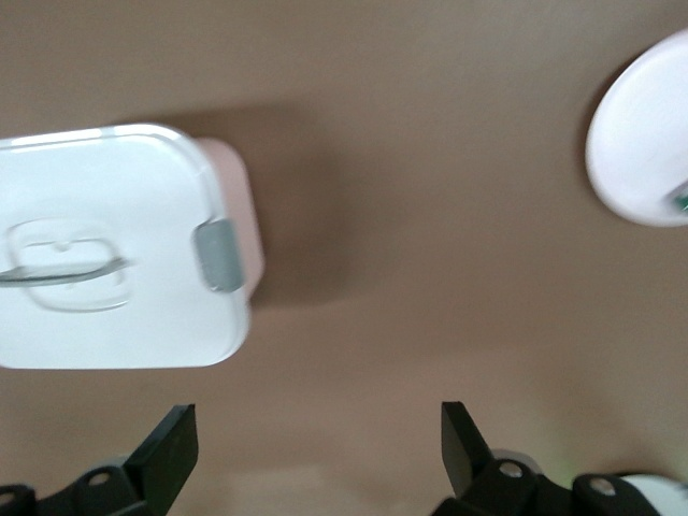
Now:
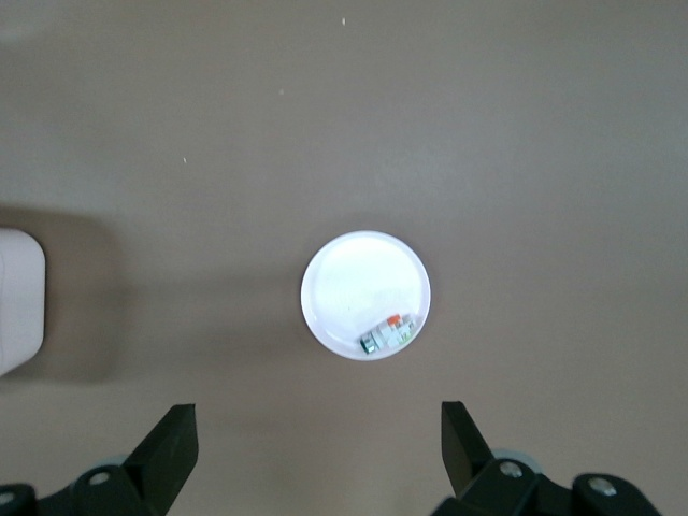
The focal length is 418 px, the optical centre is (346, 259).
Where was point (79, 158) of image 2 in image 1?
[255, 23]
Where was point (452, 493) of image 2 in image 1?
on the gripper
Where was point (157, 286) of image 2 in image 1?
[383, 173]
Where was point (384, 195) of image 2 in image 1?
out of view
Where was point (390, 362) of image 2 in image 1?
out of view
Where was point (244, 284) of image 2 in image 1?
[498, 149]
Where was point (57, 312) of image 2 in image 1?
[271, 227]
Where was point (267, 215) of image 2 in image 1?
[525, 42]
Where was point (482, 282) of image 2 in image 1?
out of view
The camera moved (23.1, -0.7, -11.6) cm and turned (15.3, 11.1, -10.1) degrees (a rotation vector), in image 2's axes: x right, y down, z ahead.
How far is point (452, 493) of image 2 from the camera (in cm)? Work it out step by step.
Match in image 1: it moves with the camera, so can't triangulate
Depth ≈ 64.0 cm
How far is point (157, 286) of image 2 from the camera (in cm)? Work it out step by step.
Match in image 1: (383, 173)
Lens distortion: small
Corrected for the turn = (383, 173) rotated by (-15.3, -11.1, 10.1) degrees = (306, 286)
Shift in x = 306 - 157 = 149 px
Pixels from centre = 306 - 346 = -40 px
Depth = (focal length · move right - pixels from centre · move ahead) / shift = (418 · 23.1 - (-40) · (-11.6)) / 149 = (9655.8 - 464) / 149 = 9191.8 / 149 = 61.7 cm
